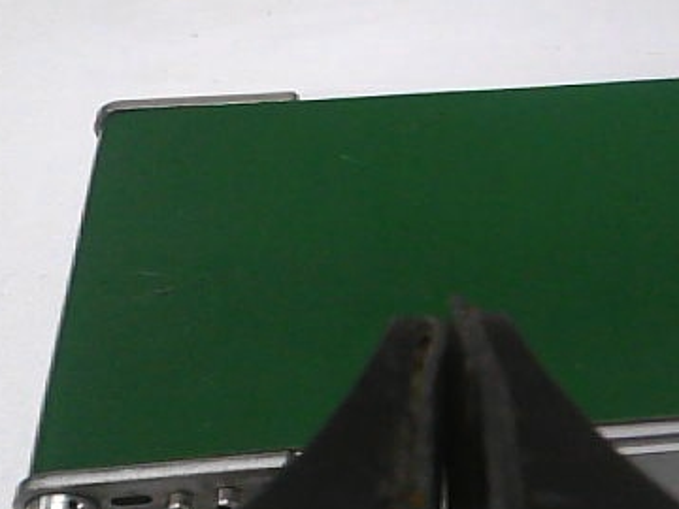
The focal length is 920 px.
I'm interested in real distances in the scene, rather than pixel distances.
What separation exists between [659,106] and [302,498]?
322mm

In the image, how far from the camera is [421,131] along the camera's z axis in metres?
0.362

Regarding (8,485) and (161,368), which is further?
(8,485)

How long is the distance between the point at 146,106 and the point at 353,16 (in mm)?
176

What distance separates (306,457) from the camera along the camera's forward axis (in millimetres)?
85

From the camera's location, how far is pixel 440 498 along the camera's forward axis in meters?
0.098

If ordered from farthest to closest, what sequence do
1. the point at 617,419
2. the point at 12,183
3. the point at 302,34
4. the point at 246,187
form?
the point at 302,34, the point at 12,183, the point at 246,187, the point at 617,419

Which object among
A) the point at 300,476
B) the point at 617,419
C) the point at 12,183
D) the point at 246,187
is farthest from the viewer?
the point at 12,183

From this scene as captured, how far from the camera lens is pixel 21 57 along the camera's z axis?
0.503 meters

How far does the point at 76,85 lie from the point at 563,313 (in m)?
0.297

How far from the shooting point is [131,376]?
1.004 feet

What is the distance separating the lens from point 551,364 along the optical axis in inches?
11.62

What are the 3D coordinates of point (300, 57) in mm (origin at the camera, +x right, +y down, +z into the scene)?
(-21, -105, 493)

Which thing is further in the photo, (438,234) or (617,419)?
(438,234)

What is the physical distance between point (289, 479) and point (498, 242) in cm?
25.4

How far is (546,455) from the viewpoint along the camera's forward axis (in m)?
0.082

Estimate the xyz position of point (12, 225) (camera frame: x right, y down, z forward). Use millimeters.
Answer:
(-144, -14, 434)

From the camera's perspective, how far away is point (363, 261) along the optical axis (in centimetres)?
32.6

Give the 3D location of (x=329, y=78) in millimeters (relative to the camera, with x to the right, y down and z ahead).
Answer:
(-6, -92, 482)

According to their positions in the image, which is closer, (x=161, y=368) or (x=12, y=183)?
(x=161, y=368)

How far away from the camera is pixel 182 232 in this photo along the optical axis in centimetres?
34.0

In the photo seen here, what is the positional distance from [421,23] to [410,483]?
17.80 inches

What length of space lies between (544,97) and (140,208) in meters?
0.163
